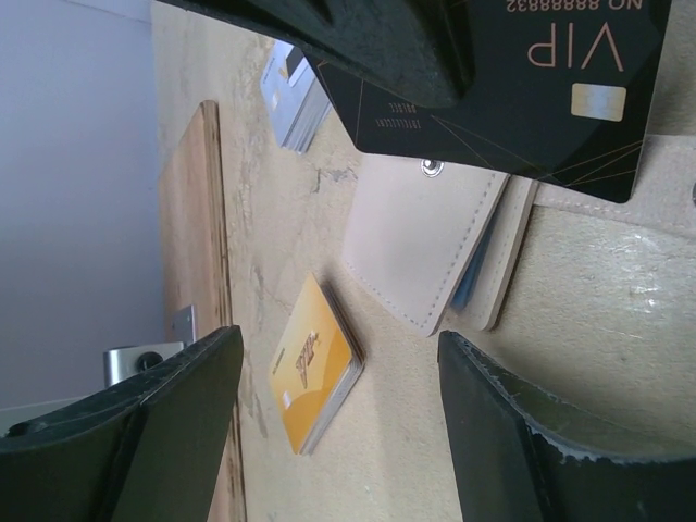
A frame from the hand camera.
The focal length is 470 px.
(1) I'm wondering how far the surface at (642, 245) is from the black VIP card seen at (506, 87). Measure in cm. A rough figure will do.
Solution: 5 cm.
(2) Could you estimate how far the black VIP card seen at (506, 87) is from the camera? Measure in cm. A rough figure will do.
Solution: 11 cm.
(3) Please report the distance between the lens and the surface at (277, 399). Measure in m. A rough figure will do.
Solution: 0.27 m.
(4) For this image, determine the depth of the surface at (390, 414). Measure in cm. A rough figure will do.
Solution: 20 cm.
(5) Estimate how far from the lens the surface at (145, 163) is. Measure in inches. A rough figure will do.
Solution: 27 in.
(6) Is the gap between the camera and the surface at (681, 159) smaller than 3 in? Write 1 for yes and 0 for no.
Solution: 0
